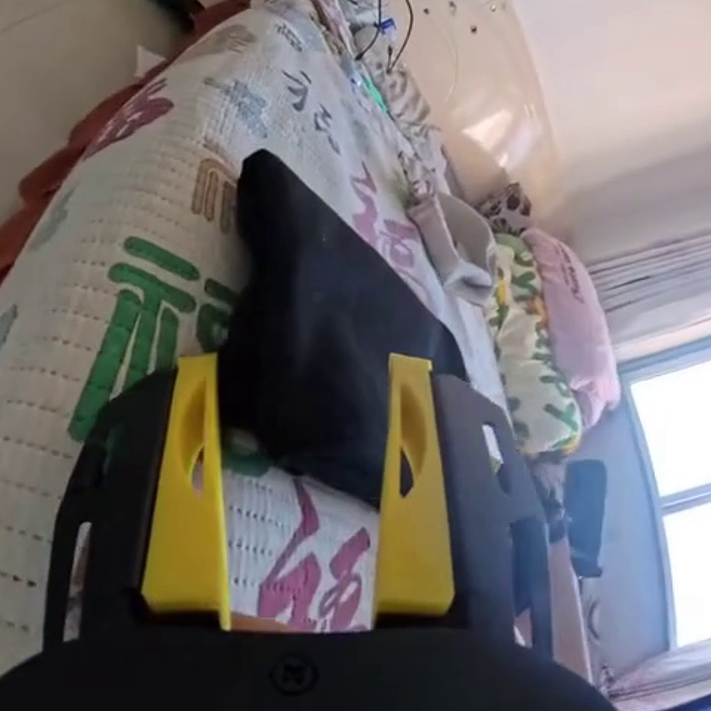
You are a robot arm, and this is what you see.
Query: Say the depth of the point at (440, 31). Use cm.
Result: 142.2 cm.
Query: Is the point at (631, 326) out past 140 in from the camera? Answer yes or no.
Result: No.
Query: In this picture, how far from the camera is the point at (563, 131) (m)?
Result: 1.856 m.
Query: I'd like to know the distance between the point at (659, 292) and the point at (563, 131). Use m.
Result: 0.999 m.
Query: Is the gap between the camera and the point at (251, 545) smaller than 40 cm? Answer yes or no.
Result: Yes.
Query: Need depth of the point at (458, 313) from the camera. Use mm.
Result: 874 mm.
